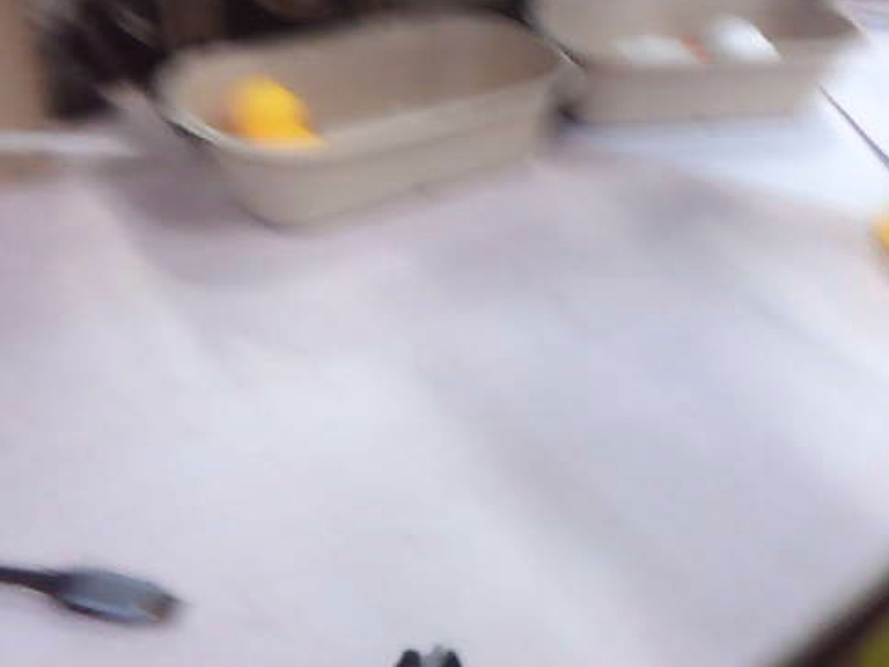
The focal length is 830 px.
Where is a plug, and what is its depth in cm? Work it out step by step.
Position in the image: (96, 594)
Edge pixels: (56, 582), (172, 611)
Apparent span = √((172 − 56)² + (611 − 582)²) = 120 px
Physical span ≈ 3.1 cm
Depth = focal length × physical span ÷ apparent span = 830 × 3.1 ÷ 120 = 21.4 cm
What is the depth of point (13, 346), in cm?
30.1
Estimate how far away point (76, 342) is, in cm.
30.4
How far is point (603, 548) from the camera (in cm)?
24.7
